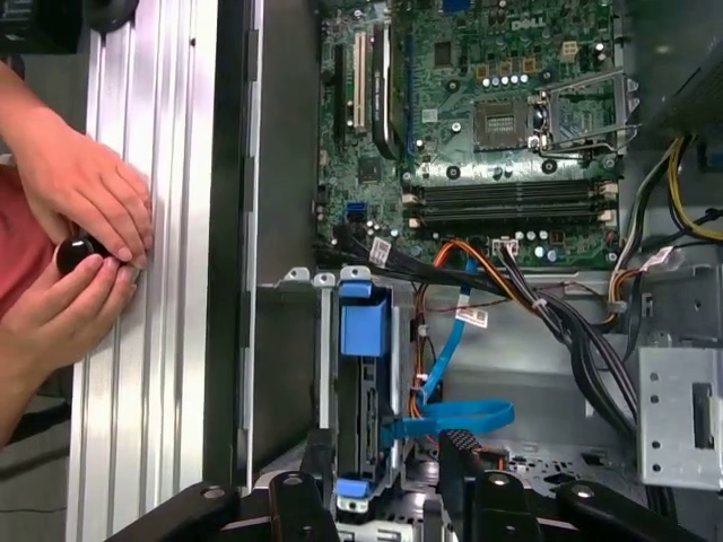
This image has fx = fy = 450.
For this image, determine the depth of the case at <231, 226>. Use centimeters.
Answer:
25.2
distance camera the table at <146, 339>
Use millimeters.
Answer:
479
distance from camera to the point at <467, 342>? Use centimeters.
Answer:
38.6
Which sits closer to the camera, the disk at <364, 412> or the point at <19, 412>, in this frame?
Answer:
disk at <364, 412>
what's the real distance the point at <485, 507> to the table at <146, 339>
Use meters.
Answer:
0.459
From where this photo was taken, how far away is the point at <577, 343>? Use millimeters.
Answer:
272
